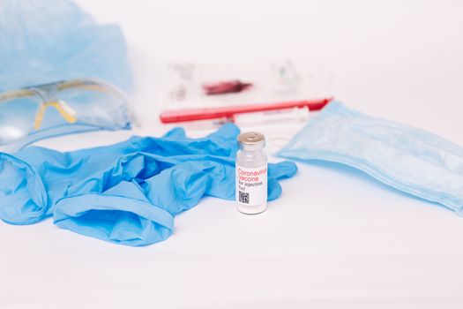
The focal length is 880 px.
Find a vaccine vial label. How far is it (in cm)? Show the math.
Location: (251, 185)
Opposite edges: (251, 169), (252, 205)
Apparent size = sqrt((252 - 251)^2 + (205 - 169)^2) = 36 px
Physical size: about 2.5 cm
Depth = focal length * physical size / apparent size = 880 * 2.5 / 36 = 61.1 cm
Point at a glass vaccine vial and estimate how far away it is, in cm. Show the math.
Location: (251, 173)
Opposite edges: (251, 131), (251, 214)
Apparent size = 214 - 131 = 83 px
Physical size: about 5.7 cm
Depth = focal length * physical size / apparent size = 880 * 5.7 / 83 = 60.4 cm
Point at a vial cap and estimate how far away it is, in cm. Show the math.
Location: (251, 140)
Opposite edges: (238, 140), (265, 141)
Apparent size = sqrt((265 - 238)^2 + (141 - 140)^2) = 27 px
Physical size: about 1.8 cm
Depth = focal length * physical size / apparent size = 880 * 1.8 / 27 = 58.7 cm
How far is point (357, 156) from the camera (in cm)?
67.8
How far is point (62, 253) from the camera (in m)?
0.60
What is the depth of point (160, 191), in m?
0.64
